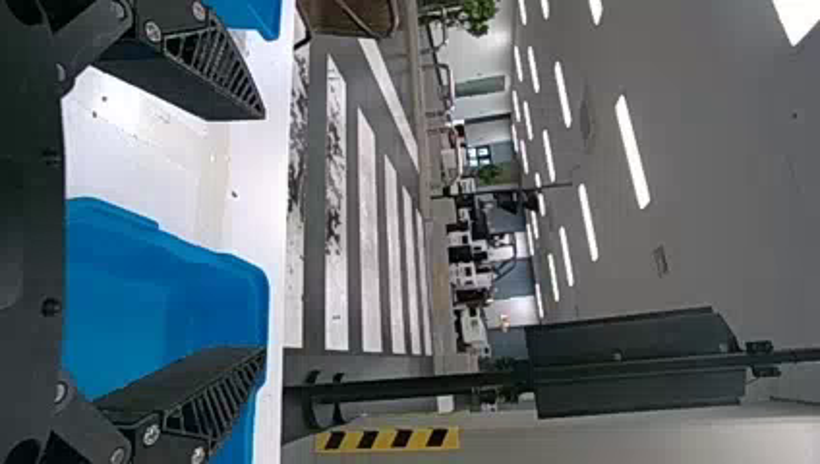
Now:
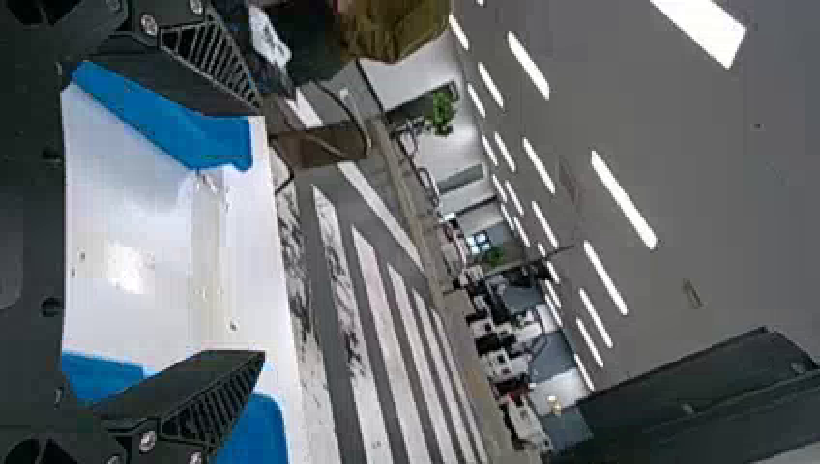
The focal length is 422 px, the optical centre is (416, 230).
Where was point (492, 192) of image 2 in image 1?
[507, 108]
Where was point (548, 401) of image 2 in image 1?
[499, 317]
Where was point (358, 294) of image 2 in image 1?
[350, 179]
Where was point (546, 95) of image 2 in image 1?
[596, 18]
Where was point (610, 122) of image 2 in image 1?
[649, 70]
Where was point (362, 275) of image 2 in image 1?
[358, 160]
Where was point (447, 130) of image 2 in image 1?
[481, 30]
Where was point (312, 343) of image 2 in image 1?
[296, 214]
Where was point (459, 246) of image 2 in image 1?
[459, 154]
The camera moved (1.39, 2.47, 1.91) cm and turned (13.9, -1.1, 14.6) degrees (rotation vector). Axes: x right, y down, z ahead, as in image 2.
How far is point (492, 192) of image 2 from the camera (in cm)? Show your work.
Match in image 1: (507, 108)
Lens distortion: small
With the camera's turn undone = (507, 108) rotated by (-13.9, 1.1, -14.6) degrees = (492, 193)
Parallax in y = 193 − 192 = 1 px, too small to triangulate
Depth by eye ≈ 735.7 cm
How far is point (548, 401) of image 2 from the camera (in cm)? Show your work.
Match in image 1: (499, 317)
Lens distortion: small
With the camera's turn undone = (499, 317) rotated by (-13.9, 1.1, -14.6) degrees = (549, 403)
Parallax in y = 403 − 401 = 2 px, too small to triangulate
Depth by eye ≈ 883.1 cm
